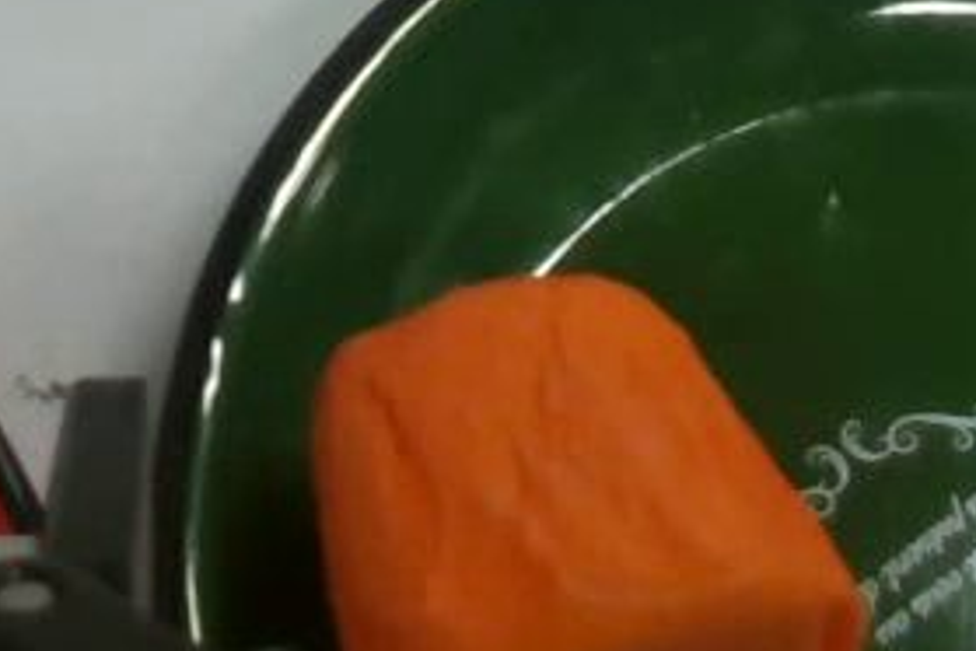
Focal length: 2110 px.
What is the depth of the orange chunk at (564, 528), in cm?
22.9
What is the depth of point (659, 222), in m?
0.293
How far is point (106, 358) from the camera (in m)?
0.293
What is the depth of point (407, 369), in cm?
23.8
